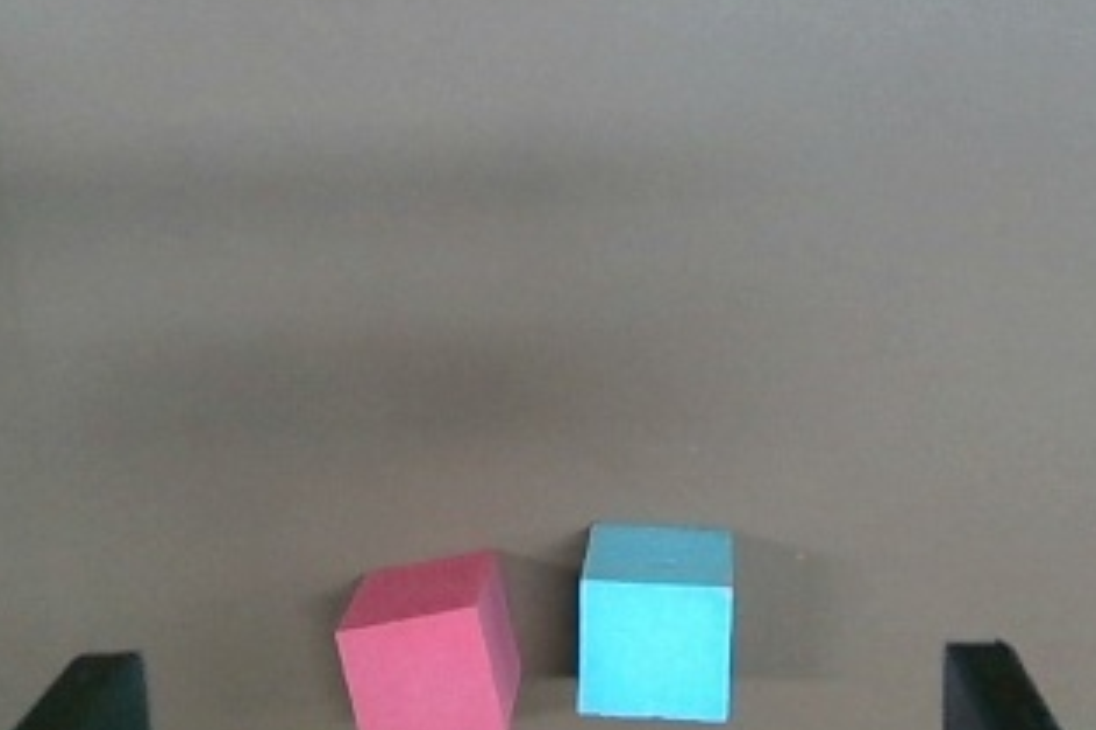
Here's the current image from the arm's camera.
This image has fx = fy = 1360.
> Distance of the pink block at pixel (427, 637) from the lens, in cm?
54.5 cm
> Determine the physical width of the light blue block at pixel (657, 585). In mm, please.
60 mm
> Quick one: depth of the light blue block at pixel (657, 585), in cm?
54.3 cm
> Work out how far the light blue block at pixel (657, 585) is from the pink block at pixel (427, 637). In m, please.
0.096 m
